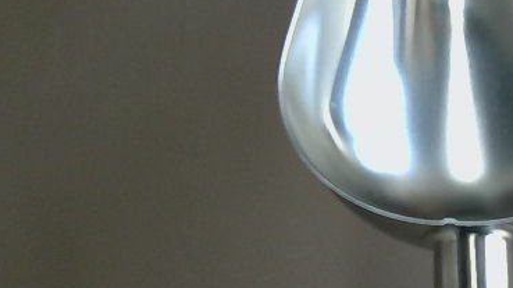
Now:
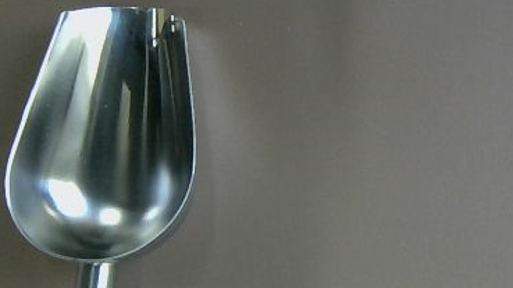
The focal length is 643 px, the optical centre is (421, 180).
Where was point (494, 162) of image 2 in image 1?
out of view
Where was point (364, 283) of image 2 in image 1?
out of view
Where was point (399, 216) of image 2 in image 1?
out of view
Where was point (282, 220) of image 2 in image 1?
out of view
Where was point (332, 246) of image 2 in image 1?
out of view
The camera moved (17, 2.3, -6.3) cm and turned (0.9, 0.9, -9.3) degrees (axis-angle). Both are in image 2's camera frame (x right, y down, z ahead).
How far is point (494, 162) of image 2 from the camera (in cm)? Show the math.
Match in image 1: out of view, so can't triangulate
Estimated depth: about 37.1 cm
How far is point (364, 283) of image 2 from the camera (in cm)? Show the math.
Match in image 1: out of view, so can't triangulate
Estimated depth: about 36.8 cm
